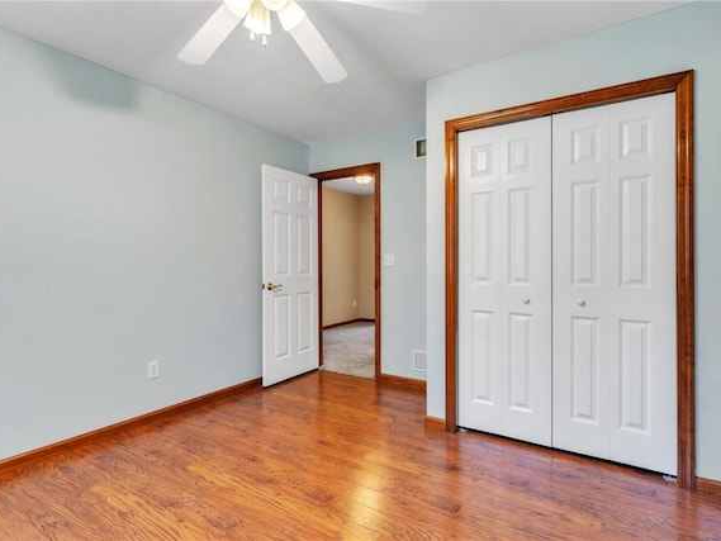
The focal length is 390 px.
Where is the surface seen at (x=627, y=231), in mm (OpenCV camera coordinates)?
(1403, -205, 1969)

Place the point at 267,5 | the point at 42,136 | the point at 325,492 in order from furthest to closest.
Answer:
the point at 42,136, the point at 325,492, the point at 267,5

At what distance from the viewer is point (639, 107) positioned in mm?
1938

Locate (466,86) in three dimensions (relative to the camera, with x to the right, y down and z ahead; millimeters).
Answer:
(683, -1172, 2444)

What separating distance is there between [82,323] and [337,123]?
244 centimetres

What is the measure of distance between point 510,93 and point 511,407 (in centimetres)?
191

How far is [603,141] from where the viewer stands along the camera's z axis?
79.8 inches

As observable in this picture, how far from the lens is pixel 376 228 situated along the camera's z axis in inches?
146

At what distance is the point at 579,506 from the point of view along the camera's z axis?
5.57 ft

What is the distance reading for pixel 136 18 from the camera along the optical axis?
1998 millimetres

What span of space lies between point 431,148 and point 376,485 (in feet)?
6.70

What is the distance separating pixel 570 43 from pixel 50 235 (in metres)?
3.13

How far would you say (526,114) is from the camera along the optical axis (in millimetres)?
2237

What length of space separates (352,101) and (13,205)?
7.25 ft

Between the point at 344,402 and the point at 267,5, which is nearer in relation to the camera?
the point at 267,5

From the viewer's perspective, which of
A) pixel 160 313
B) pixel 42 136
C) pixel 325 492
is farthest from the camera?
pixel 160 313

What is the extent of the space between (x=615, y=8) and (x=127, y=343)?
11.2 feet

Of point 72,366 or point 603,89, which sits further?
point 72,366

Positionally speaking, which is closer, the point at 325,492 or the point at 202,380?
the point at 325,492

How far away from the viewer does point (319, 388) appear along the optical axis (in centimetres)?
348

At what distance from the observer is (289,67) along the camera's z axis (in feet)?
8.09

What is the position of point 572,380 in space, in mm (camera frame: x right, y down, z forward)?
(1200, 624, 2141)

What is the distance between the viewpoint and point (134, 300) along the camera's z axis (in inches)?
106
